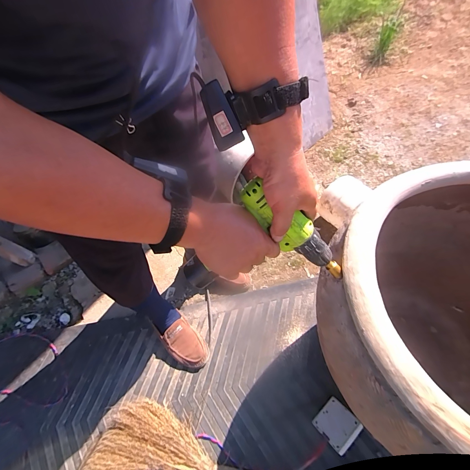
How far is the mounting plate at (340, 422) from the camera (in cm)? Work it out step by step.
Opposite edges: (320, 410), (354, 441)
Real size ≈ 11.3 cm
Size in pixels = sqrt((354 - 320)^2 + (441 - 410)^2) = 46 px
Focal length ≈ 260 px
Distance from the camera = focal length * real size / size in pixels = 260 * 11.3 / 46 = 63.9 cm
